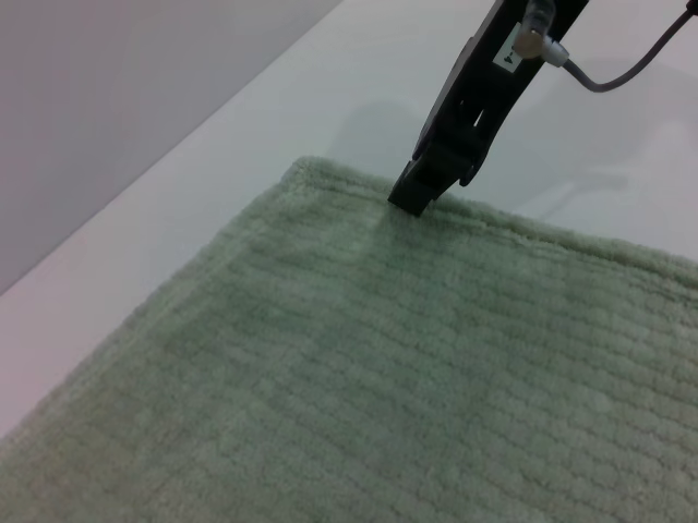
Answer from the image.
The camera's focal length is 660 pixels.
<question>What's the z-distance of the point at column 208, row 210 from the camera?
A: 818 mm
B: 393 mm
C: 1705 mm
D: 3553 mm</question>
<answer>B: 393 mm</answer>
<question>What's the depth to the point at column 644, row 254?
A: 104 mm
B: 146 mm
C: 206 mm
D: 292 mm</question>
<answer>D: 292 mm</answer>
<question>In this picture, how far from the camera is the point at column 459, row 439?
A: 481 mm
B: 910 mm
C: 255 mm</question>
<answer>C: 255 mm</answer>
